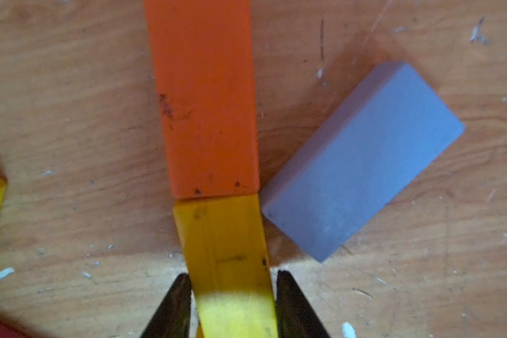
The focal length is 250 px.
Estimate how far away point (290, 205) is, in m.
0.082
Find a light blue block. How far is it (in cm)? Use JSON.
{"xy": [393, 126], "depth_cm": 7.5}
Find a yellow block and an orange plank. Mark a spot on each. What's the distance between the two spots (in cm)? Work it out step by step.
Yellow block: at (218, 226), depth ≈ 8.5 cm
Orange plank: at (196, 6), depth ≈ 6.9 cm
Offset in the image plane ≈ 6.1 cm
Depth offset = 8.5 − 6.9 = 1.6 cm
Total distance = √(offset in the image plane² + depth offset²) = √(6.1² + 1.6²) = 6.3 cm
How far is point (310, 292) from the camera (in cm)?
10.8
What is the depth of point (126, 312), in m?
0.114
